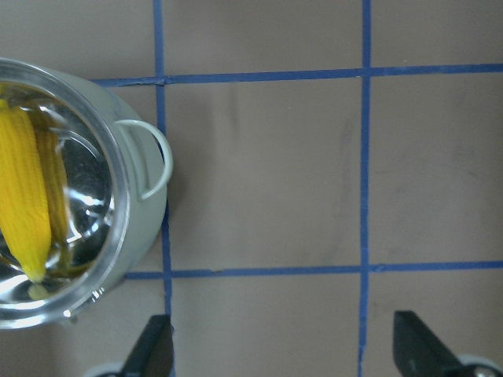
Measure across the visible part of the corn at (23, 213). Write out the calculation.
Physical size ≈ 17.3 cm
Opposite edges: (13, 109), (30, 280)
Size in pixels = √((30 − 13)² + (280 − 109)²) = 172 px
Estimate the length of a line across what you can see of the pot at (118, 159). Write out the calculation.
Physical size ≈ 20.9 cm
Opposite edges: (86, 80), (86, 306)
Size in pixels = 306 − 80 = 226 px
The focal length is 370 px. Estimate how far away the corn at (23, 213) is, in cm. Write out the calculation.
Depth = focal length × physical size ÷ size in pixels = 370 × 17.3 ÷ 172 = 37.2 cm
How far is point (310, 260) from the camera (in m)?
0.451
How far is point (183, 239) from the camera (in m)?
0.451
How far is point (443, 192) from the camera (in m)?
0.438
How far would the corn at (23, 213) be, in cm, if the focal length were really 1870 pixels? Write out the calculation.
Depth = focal length × physical size ÷ size in pixels = 1870 × 17.3 ÷ 172 = 188.1 cm
